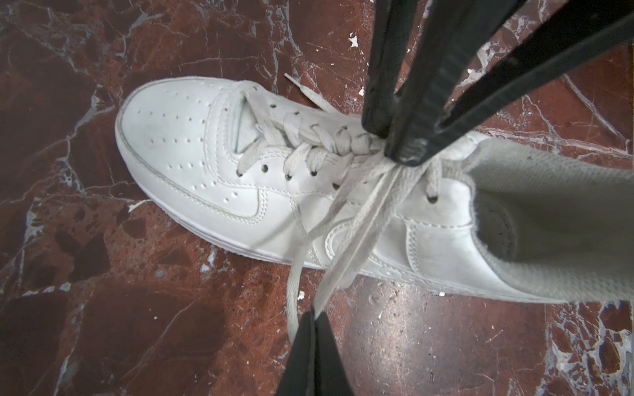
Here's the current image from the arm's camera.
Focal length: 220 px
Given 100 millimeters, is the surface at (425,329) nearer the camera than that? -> no
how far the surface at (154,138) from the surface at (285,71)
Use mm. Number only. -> 124
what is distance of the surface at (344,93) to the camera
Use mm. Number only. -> 202
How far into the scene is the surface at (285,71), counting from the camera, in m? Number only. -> 0.199
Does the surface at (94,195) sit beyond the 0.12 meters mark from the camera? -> yes
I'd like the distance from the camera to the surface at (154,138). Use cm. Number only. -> 12.2
